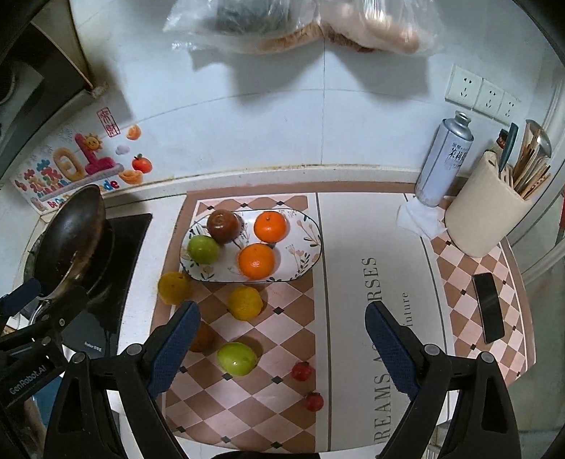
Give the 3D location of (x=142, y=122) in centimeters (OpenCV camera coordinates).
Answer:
(-30.4, -23.7, 37.5)

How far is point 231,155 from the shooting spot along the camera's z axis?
477 millimetres

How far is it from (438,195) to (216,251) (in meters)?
0.505

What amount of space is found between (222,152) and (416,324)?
1.732 ft

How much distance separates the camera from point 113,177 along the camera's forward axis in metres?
0.492

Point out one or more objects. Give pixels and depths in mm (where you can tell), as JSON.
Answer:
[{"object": "phone", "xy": [489, 312]}, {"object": "spray can", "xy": [444, 158], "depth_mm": 359}, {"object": "oval patterned plate", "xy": [305, 256], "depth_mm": 407}, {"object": "dark red-brown fruit", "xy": [222, 220], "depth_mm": 403}, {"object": "utensil holder", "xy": [489, 209]}, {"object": "green apple", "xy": [202, 248], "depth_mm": 380}]

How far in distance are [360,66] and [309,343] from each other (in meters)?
0.484

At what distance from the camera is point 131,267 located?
16.75 inches

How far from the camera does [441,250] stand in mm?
398

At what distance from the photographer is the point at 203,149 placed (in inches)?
17.98

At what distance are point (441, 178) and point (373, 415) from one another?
48.5cm

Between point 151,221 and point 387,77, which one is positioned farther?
point 151,221

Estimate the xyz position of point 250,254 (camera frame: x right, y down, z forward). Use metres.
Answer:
(-0.052, 0.041, 0.362)

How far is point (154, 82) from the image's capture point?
0.304 m

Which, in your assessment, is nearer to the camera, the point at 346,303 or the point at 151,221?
the point at 346,303

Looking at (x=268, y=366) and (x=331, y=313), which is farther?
(x=331, y=313)

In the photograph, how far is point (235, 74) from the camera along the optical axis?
0.319m

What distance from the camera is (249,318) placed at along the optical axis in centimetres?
33.0
